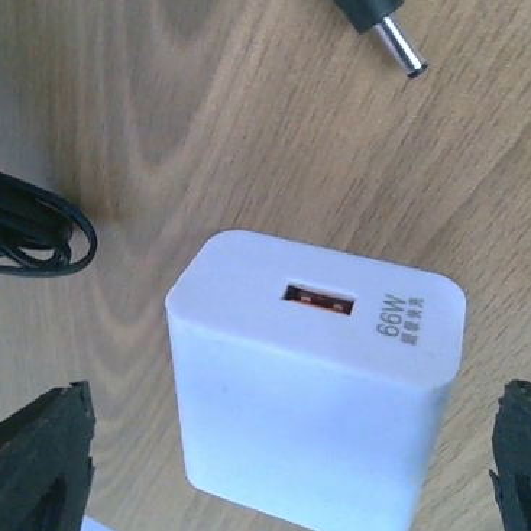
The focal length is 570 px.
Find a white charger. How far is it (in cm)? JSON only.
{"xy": [316, 353], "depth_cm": 9.0}
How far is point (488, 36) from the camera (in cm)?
8.3
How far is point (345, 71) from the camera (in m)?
0.093
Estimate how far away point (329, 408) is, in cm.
9.4
